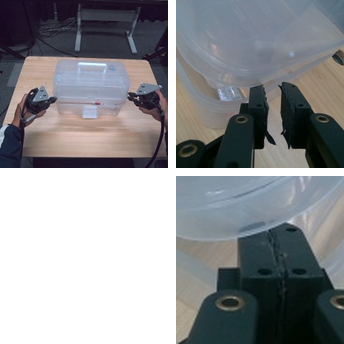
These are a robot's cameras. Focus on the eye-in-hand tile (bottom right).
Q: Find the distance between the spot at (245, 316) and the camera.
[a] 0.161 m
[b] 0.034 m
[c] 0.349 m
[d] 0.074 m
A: [d]
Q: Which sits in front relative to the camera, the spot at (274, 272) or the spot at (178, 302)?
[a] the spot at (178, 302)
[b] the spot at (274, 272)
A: [b]
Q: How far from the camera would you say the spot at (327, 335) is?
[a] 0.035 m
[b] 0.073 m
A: [b]
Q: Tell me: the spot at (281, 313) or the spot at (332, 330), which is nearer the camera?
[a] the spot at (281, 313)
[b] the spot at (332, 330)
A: [b]
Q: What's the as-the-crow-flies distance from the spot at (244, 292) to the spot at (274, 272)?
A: 0.011 m
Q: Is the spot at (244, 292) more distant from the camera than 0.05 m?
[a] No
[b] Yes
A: [b]
